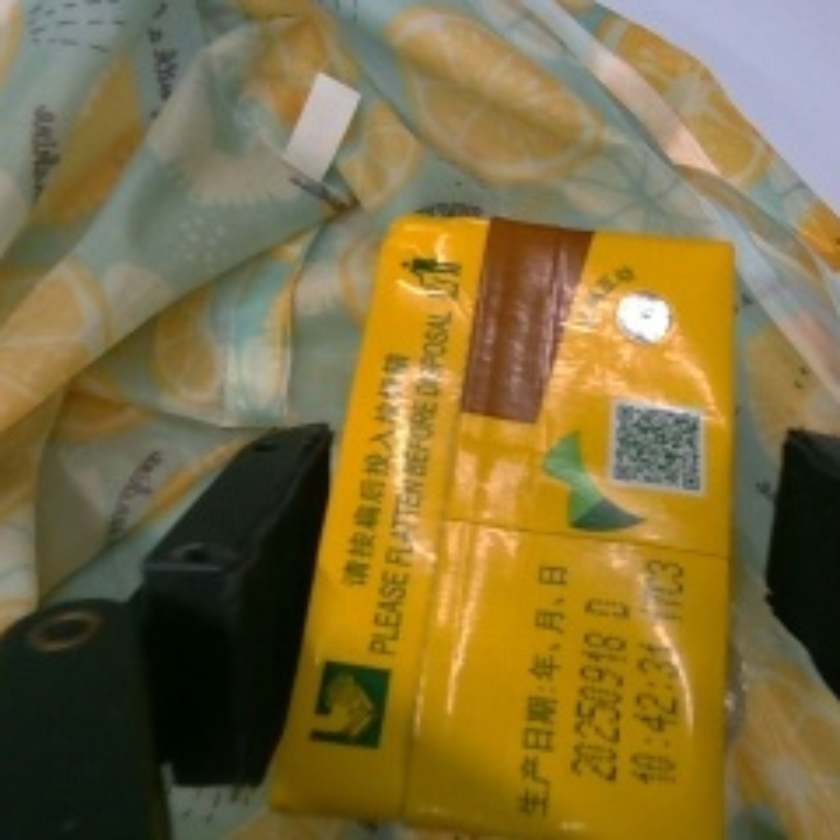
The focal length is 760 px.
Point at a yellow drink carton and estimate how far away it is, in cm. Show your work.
Position in the image: (512, 680)
Edges: (326, 521), (725, 537)
Span in the image = √((725 - 326)² + (537 - 521)²) = 399 px
Real span ≈ 3.8 cm
Depth = focal length × real span / span in the image = 760 × 3.8 / 399 = 7.2 cm
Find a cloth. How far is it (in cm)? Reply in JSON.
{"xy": [54, 285], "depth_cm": 14.3}
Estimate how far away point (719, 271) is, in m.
0.085
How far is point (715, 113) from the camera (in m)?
0.186
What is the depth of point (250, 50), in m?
0.170
